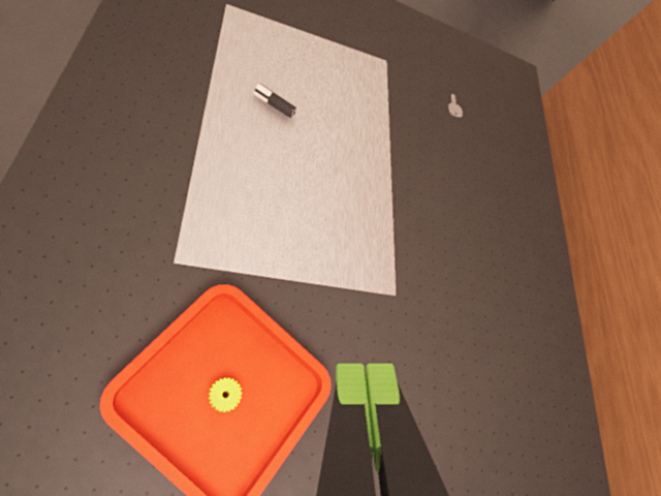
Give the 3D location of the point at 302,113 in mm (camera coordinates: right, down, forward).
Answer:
(-34, -162, 475)

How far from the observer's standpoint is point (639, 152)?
1.863ft

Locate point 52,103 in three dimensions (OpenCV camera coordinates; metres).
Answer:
(-0.261, -0.135, 0.371)

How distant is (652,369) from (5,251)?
2.266ft

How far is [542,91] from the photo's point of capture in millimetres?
1872

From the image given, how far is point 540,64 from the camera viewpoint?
195.9 cm

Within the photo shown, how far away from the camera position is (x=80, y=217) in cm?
34.2

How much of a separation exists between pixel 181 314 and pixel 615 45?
0.778 metres

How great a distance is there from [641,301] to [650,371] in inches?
3.48

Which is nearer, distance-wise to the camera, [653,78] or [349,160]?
[349,160]

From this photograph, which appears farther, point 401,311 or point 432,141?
point 432,141

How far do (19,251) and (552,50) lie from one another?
2.460m

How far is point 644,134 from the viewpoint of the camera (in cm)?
56.7

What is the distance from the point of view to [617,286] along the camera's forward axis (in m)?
0.552

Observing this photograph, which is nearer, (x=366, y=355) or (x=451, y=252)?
(x=366, y=355)

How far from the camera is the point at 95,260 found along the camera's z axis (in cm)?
33.4

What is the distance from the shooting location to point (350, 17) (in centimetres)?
57.7
